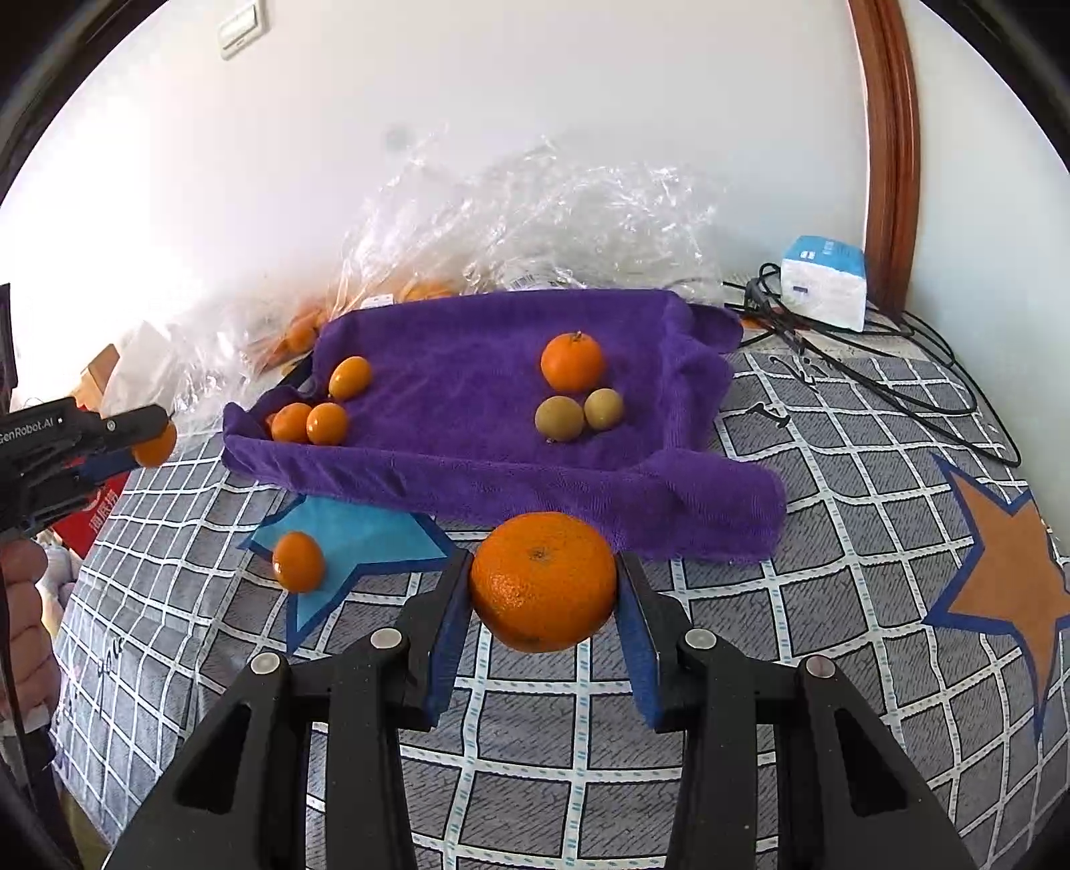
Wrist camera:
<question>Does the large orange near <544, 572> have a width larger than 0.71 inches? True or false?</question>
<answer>True.</answer>
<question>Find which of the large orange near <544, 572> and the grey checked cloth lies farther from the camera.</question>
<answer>the grey checked cloth</answer>
